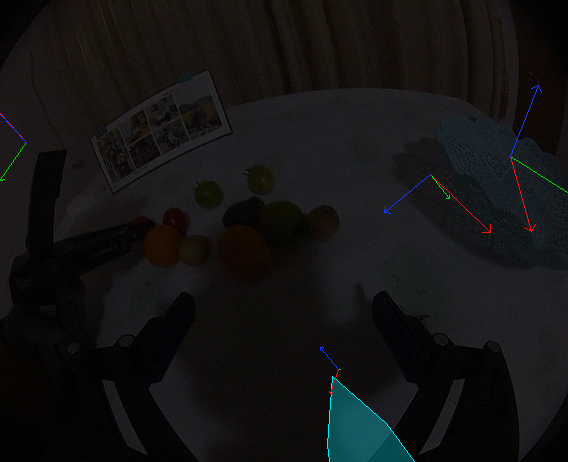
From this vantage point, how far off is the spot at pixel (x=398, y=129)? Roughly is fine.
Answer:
Around 0.27 m
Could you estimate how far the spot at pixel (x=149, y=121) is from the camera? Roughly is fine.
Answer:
Around 0.32 m
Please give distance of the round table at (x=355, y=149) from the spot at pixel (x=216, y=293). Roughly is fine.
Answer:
Around 0.23 m
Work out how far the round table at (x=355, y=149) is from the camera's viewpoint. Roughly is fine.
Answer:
Around 0.25 m
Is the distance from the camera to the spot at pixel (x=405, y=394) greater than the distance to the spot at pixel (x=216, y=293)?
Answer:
No
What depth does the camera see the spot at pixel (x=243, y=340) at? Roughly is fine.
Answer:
Around 0.13 m
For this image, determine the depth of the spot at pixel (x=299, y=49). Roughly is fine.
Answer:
Around 0.56 m
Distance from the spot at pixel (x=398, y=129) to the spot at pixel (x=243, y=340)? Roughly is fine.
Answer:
Around 0.34 m
